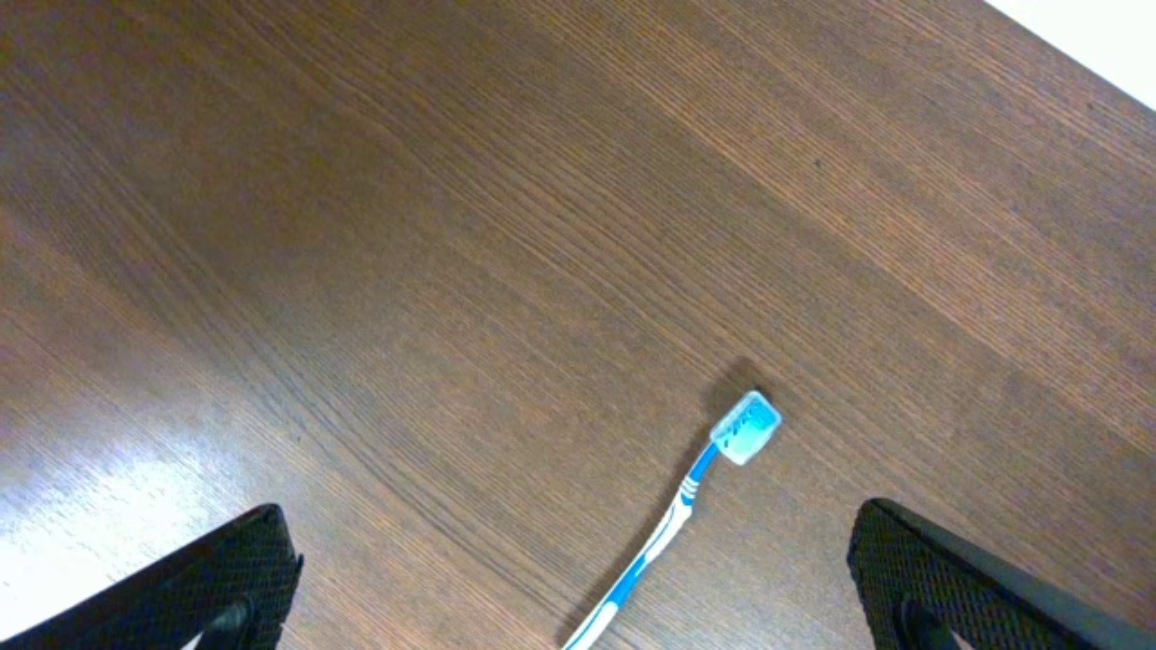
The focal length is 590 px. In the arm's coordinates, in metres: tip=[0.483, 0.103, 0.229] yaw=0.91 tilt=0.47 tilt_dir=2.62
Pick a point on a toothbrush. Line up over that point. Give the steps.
Toothbrush: pixel (745, 430)
Going straight down, the gripper lands at: (608, 391)
Offset right in the picture: about 0.074 m
Offset up in the picture: about -0.019 m
Picture right, in the arm's axes = (cos(yaw), sin(yaw)) = (cos(0.91), sin(0.91)) = (0.614, 0.790)
Picture up, in the arm's axes = (-sin(yaw), cos(yaw)) = (-0.790, 0.614)
Move = offset right * picture right + offset up * picture up = 0.074 * (0.614, 0.790) + (-0.019) * (-0.790, 0.614) = (0.060, 0.047) m
New position = tip + move = (0.483, 0.103) + (0.060, 0.047) = (0.543, 0.150) m
Distance to move = sqrt(0.060^2 + 0.047^2) = 0.076 m
Lined up to begin with (within 0.02 m)? 0.076 >= 0.02, so no
